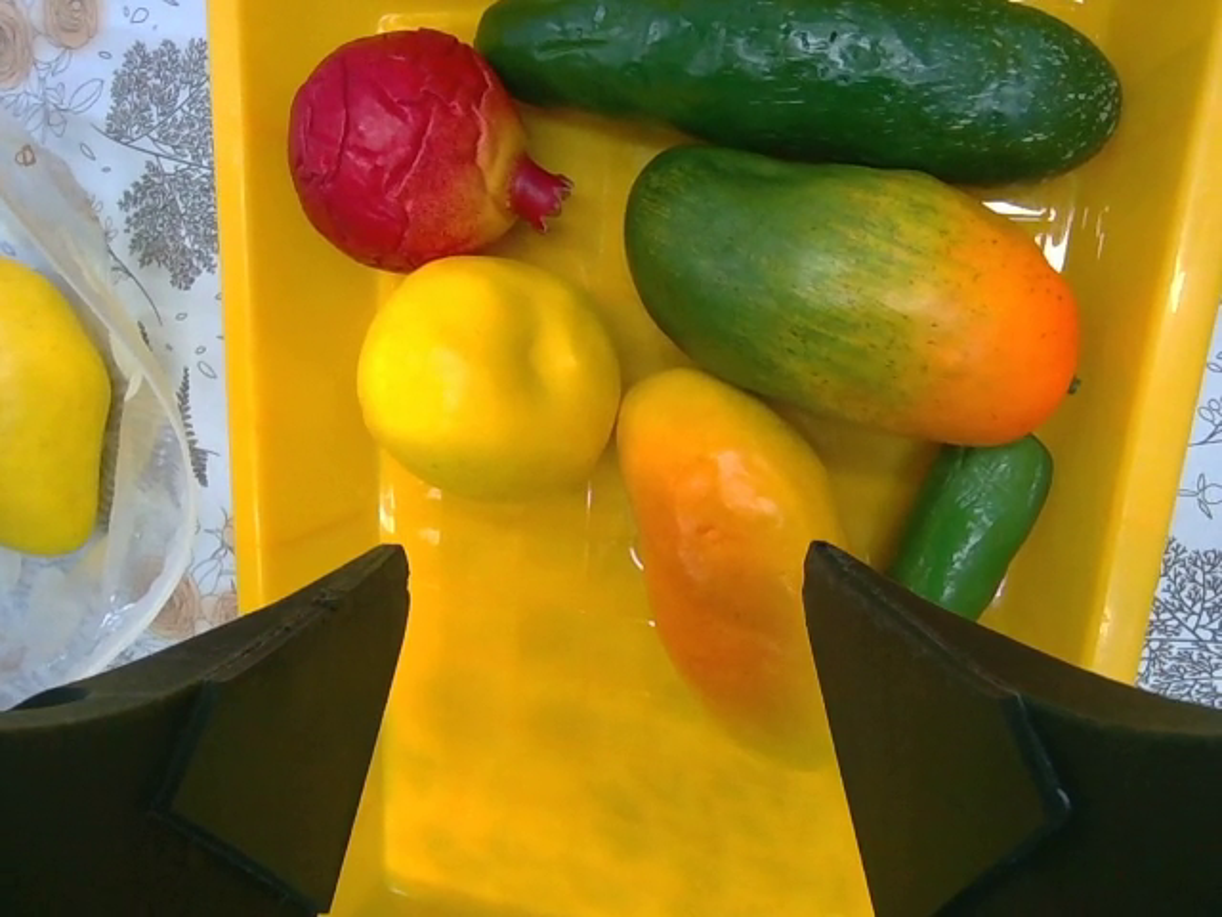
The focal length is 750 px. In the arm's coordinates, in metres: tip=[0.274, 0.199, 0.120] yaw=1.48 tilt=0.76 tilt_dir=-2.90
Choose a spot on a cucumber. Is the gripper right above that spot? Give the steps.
Cucumber: pixel (982, 497)
Where the gripper would land: (667, 507)
Gap right in the picture ≈ 0.080 m
Gap up in the picture ≈ 0.003 m
Picture right, in the arm's axes = (cos(yaw), sin(yaw)) = (cos(1.48), sin(1.48)) = (0.091, 0.996)
Picture up, in the arm's axes = (-sin(yaw), cos(yaw)) = (-0.996, 0.091)
Move = gap right × picture right + gap up × picture up = 0.080 × (0.091, 0.996) + 0.003 × (-0.996, 0.091) = (0.004, 0.080) m
New position = tip + move = (0.274, 0.199) + (0.004, 0.080) = (0.278, 0.279) m
Length of the move = √(0.004² + 0.080²) = 0.080 m
Lined up (within 0.02 m)? 0.080 ≥ 0.02, so no
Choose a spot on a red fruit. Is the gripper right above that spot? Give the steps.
Red fruit: pixel (413, 170)
Where the gripper would land: (667, 507)
Gap right in the picture ≈ -0.064 m
Gap up in the picture ≈ 0.087 m
Picture right, in the arm's axes = (cos(yaw), sin(yaw)) = (cos(1.48), sin(1.48)) = (0.091, 0.996)
Picture up, in the arm's axes = (-sin(yaw), cos(yaw)) = (-0.996, 0.091)
Move = gap right × picture right + gap up × picture up = -0.064 × (0.091, 0.996) + 0.087 × (-0.996, 0.091) = (-0.092, -0.056) m
New position = tip + move = (0.274, 0.199) + (-0.092, -0.056) = (0.182, 0.143) m
Length of the move = √((-0.092)² + (-0.056)²) = 0.108 m
Lined up (within 0.02 m)? 0.108 ≥ 0.02, so no
